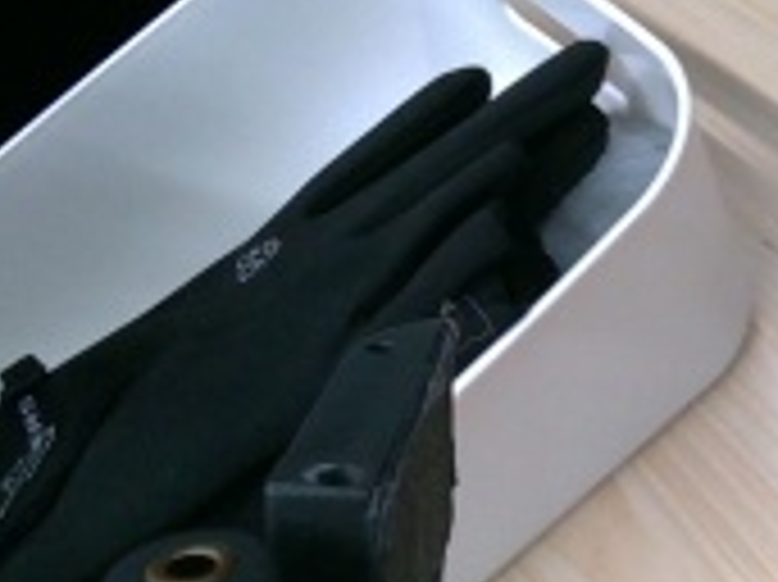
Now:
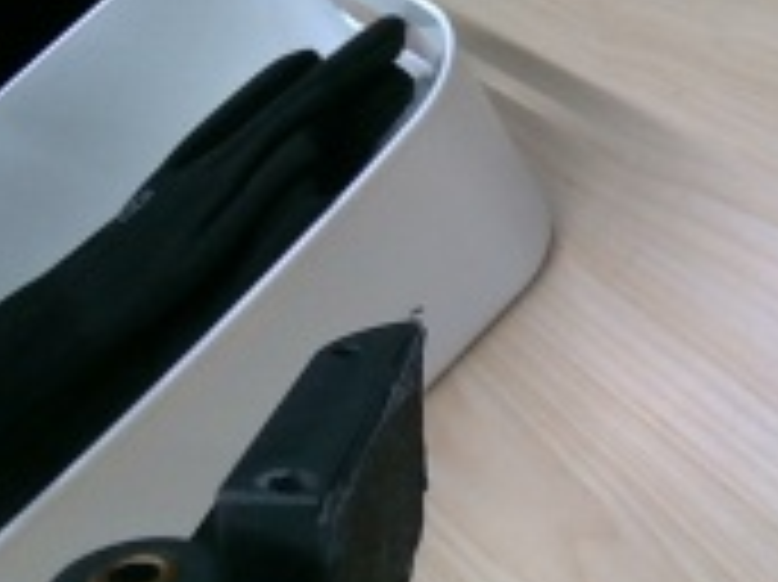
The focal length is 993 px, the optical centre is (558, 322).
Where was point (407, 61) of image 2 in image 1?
[604, 97]
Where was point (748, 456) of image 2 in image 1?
out of view
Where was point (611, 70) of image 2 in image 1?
out of view
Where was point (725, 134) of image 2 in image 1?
out of view
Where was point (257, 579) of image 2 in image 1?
on the gripper
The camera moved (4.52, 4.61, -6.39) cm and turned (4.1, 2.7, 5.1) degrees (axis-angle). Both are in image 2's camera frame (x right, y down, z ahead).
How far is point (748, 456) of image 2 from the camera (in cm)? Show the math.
In image 1: out of view, so can't triangulate
Depth by eye ≈ 29.0 cm
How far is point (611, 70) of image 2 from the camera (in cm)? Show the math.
In image 1: out of view, so can't triangulate
Depth by eye ≈ 40.2 cm
